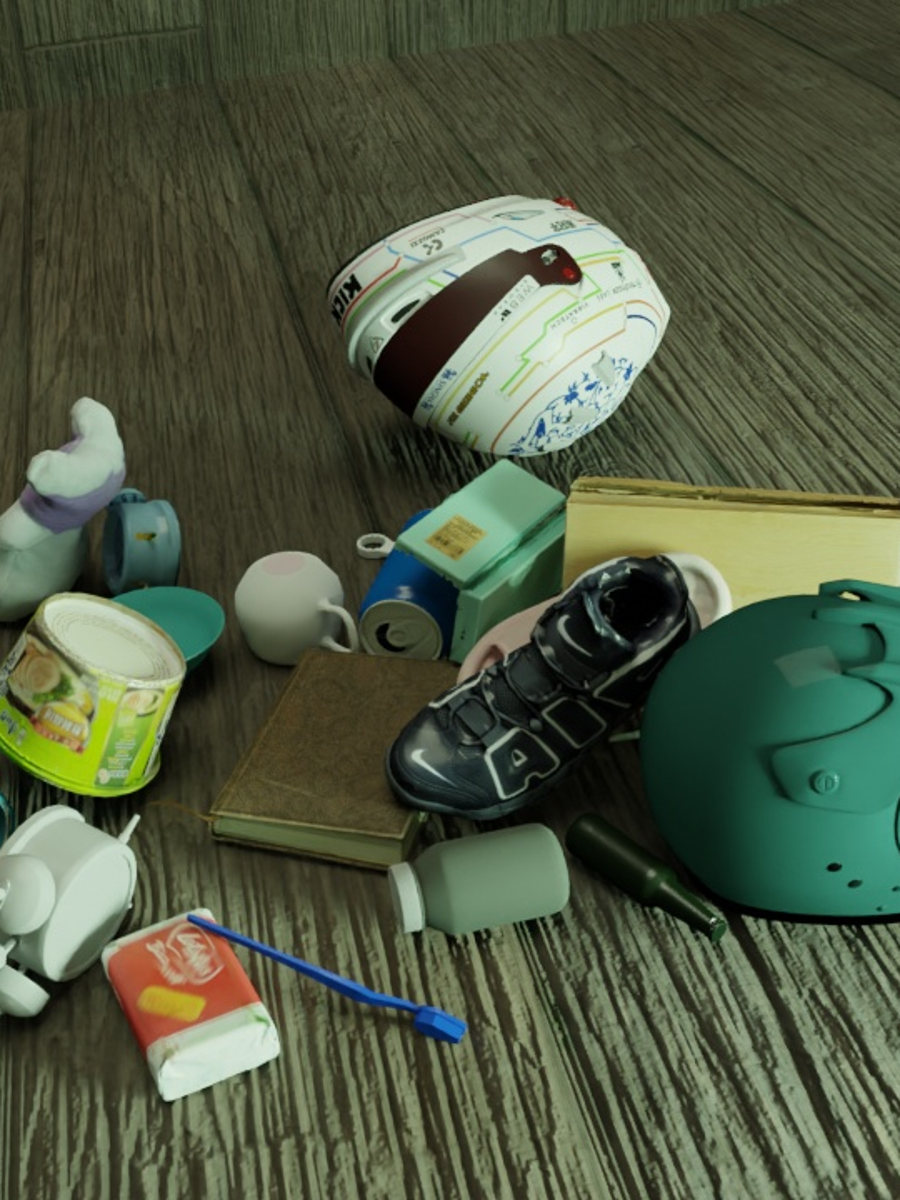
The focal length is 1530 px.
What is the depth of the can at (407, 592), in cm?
126.5
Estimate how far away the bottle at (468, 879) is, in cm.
98.7
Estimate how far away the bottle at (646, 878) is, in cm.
99.3
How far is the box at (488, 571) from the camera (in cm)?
123.2
